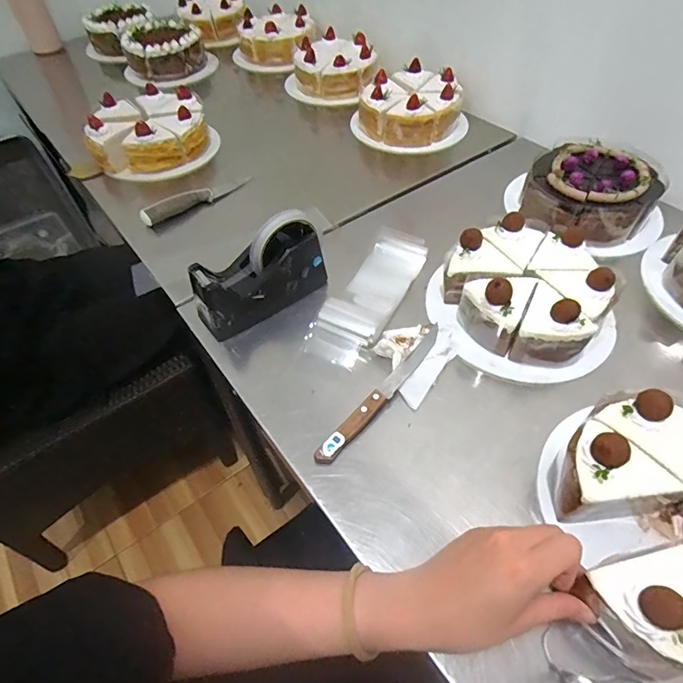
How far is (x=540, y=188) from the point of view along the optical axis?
0.572 meters

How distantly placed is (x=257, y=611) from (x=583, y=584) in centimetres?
24.0

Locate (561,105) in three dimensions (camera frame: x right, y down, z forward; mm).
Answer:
(377, -405, 751)

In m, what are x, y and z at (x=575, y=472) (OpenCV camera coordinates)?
(0.188, 0.106, 0.347)

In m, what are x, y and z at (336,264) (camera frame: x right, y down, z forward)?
(-0.006, -0.099, 0.554)

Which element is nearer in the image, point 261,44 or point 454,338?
point 454,338

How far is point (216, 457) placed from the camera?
1106 millimetres

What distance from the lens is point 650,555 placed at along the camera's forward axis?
30.6cm

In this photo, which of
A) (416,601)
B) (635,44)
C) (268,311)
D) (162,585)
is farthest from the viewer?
(635,44)

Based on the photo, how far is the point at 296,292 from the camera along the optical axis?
526 millimetres

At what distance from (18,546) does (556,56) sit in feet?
4.315

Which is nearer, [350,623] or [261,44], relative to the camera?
[350,623]

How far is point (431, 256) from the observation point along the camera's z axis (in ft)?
1.833

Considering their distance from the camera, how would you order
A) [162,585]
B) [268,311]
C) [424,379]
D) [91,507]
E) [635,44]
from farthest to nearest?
[91,507], [635,44], [268,311], [424,379], [162,585]

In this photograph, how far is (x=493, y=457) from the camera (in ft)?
1.374

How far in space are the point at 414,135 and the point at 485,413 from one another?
49.7 cm

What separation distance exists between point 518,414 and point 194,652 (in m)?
0.372

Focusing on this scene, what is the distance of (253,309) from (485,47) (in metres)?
0.670

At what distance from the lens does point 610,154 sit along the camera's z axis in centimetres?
60.5

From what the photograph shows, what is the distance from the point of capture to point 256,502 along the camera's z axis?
1.087 m

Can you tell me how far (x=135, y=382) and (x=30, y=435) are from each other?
183 mm

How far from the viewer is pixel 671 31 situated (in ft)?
2.146

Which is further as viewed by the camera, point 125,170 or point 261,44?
point 261,44
